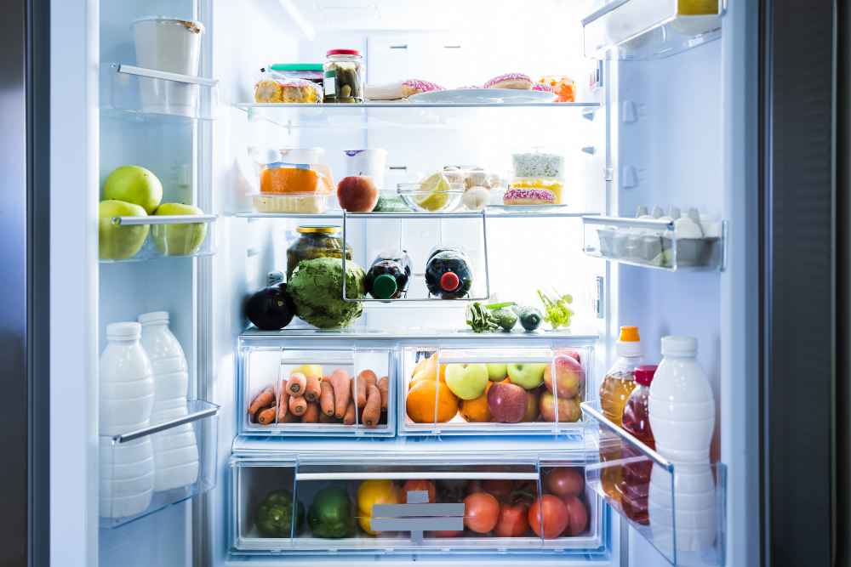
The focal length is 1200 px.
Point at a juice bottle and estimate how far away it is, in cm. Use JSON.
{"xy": [617, 401], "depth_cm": 173.9}
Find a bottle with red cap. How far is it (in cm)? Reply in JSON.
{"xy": [644, 434], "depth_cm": 163.1}
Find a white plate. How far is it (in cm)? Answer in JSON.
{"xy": [482, 97], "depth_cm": 200.8}
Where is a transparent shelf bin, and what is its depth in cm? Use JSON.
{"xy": [411, 507], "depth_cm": 199.1}
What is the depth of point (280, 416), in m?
2.06
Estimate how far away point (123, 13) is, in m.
1.75
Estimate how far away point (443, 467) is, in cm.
203.9
